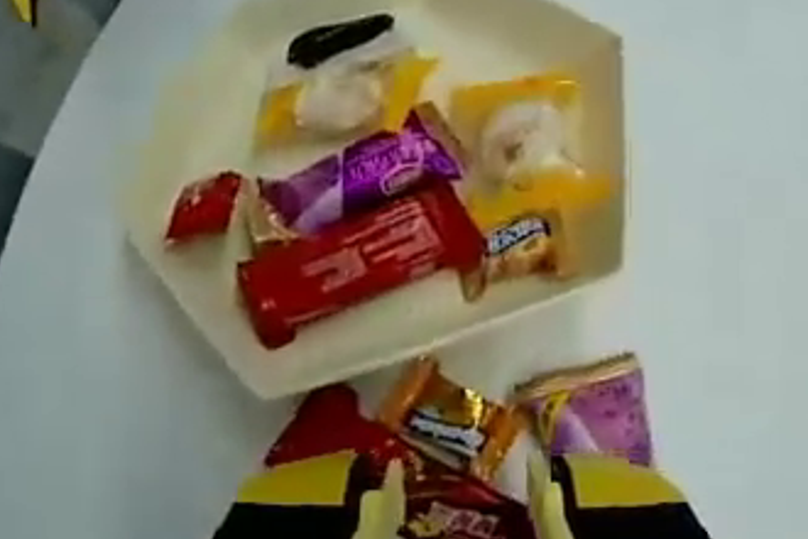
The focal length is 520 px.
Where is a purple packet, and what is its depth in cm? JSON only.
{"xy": [378, 167], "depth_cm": 18.5}
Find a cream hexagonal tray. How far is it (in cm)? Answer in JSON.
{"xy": [490, 28], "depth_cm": 24.1}
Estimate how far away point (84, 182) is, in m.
0.218
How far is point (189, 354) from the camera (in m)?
0.175
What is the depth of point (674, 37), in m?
0.258
